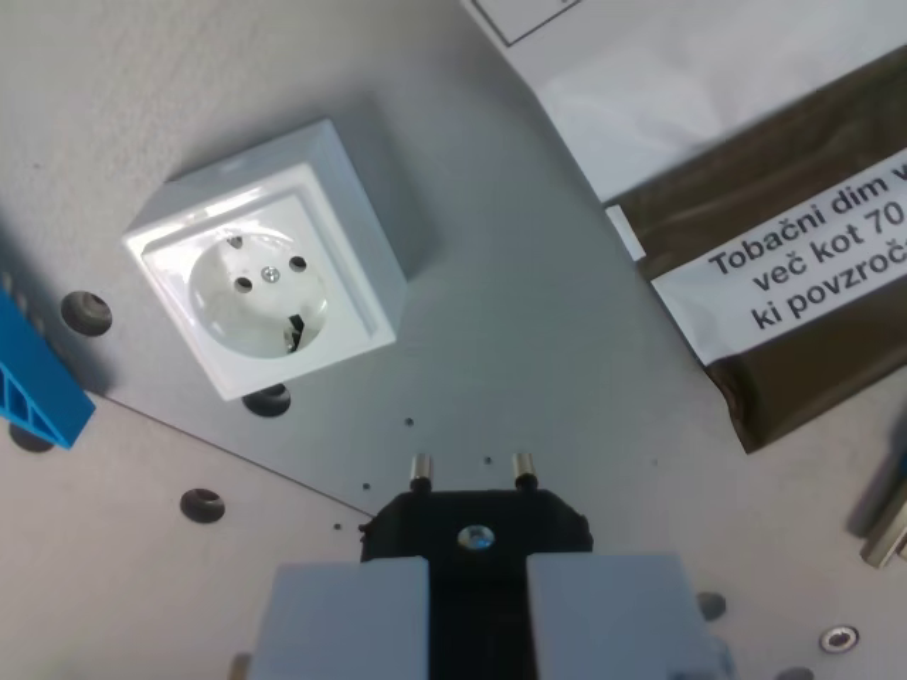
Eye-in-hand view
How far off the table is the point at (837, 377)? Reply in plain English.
It's 0.026 m up.

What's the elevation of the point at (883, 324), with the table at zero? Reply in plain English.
Its height is 0.026 m.

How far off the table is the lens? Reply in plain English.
It's 0.280 m up.

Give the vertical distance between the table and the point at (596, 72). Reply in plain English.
Its height is 0.017 m.

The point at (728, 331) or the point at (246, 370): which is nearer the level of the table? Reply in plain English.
It's the point at (728, 331).

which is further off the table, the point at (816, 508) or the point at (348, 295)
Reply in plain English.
It's the point at (348, 295).

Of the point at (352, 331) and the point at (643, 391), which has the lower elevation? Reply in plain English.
It's the point at (643, 391).

